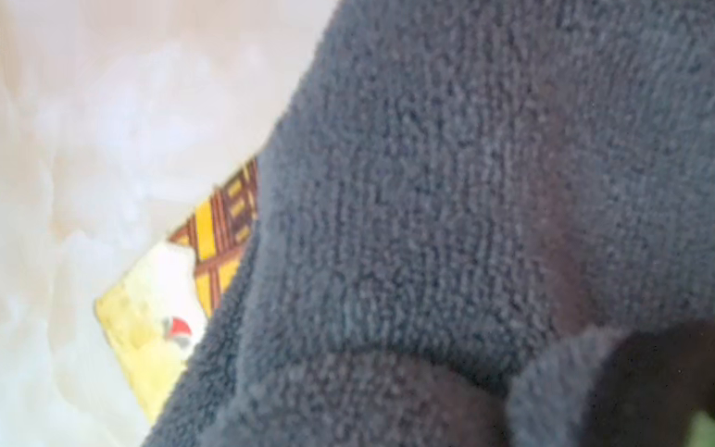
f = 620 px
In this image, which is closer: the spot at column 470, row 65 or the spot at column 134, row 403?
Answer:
Of the spot at column 134, row 403 and the spot at column 470, row 65, the one nearer the lens is the spot at column 470, row 65.
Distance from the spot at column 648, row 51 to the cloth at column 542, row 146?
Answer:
The cloth at column 542, row 146 and the spot at column 648, row 51 sit about 1.9 cm from each other.
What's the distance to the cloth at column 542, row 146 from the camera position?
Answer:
From the look of it, the cloth at column 542, row 146 is 8.1 cm from the camera.
